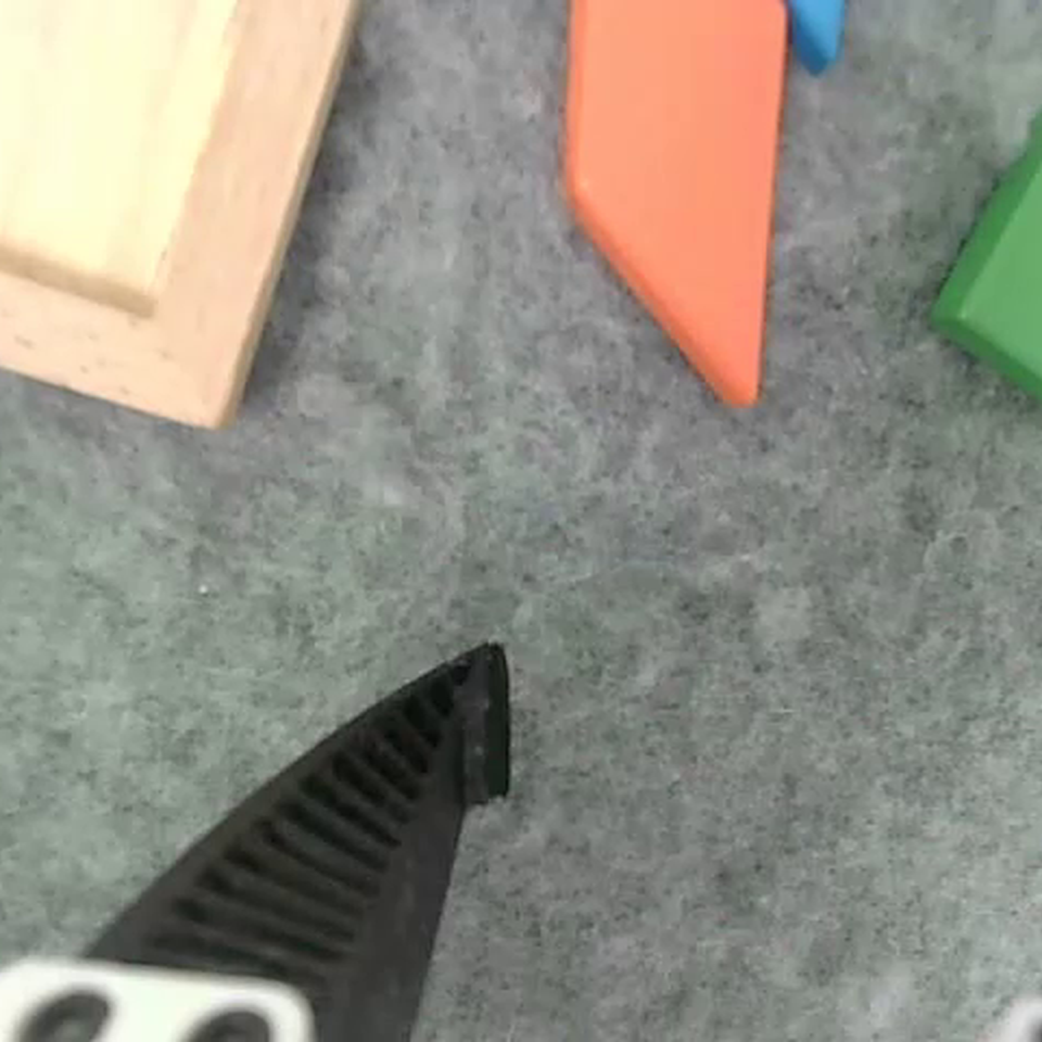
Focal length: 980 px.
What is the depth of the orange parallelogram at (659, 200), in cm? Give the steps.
Actual size ≈ 2.6 cm
Opposite edges: (570, 198), (774, 203)
Size in the image = sqrt((774 - 570)^2 + (203 - 198)^2) = 204 px
Distance = focal length * actual size / size in the image = 980 * 2.6 / 204 = 12.5 cm
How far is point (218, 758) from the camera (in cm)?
12.3
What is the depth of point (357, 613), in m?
0.125
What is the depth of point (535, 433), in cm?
12.7
